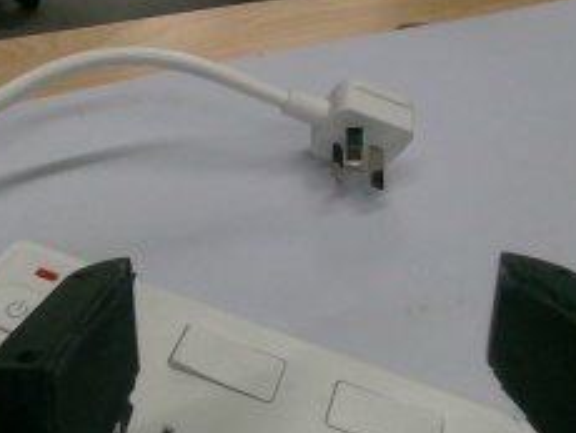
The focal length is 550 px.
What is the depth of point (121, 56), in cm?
20.0
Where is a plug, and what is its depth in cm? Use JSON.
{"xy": [361, 126], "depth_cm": 21.7}
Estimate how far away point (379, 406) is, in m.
0.143
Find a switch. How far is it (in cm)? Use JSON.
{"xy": [391, 424], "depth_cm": 14.0}
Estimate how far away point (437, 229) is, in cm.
22.5
